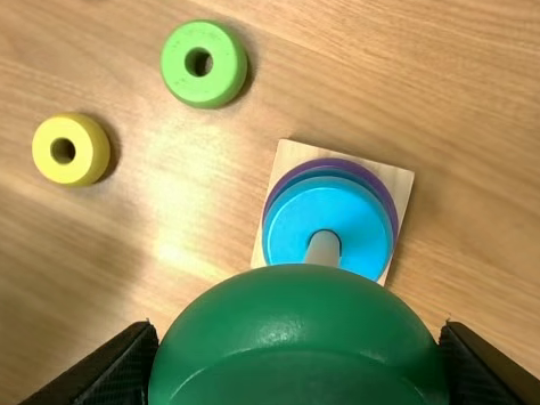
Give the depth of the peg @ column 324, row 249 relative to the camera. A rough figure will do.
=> 19 cm.
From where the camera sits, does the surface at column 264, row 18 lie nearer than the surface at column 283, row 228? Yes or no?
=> No.
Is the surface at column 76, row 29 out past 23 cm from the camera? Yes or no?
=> Yes.
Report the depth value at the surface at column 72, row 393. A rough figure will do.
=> 7 cm.
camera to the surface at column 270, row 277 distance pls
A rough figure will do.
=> 8 cm.
